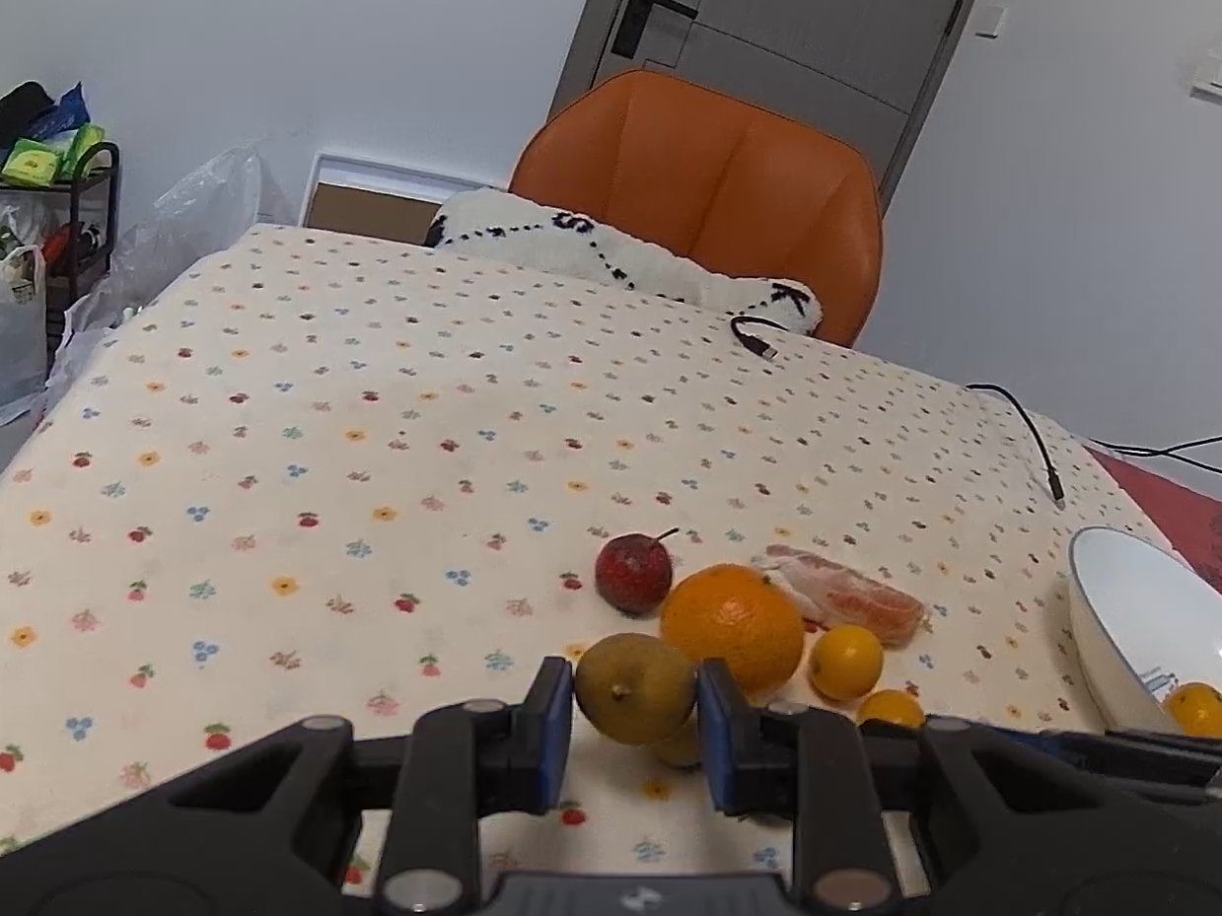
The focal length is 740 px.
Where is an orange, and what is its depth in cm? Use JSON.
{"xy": [726, 610], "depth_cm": 20.2}
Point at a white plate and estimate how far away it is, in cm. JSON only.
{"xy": [1153, 628], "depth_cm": 33.6}
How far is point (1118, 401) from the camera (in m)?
1.04
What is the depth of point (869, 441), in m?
0.43
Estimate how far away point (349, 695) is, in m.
0.17
